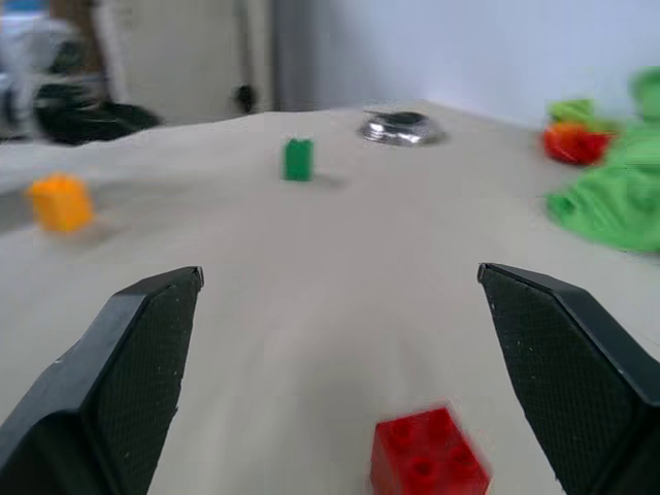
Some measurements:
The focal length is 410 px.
Q: Do you think the spot at (106, 241) or the red cube @ (424, 463) is closer to the camera?
A: the red cube @ (424, 463)
Q: Depth check: is the spot at (626, 348) in front of the spot at (87, 117) from the camera's point of view? Return a boolean.
A: true
Q: What is the Euclidean distance between the spot at (87, 117) and the spot at (536, 318)?
A: 40.4 cm
Q: Say whether the spot at (592, 433) is located less than 10 cm from the camera that shot this. Return a boolean.
A: true
Q: 5 cm — is the spot at (536, 318) closer than that to the camera? Return a boolean.
A: false
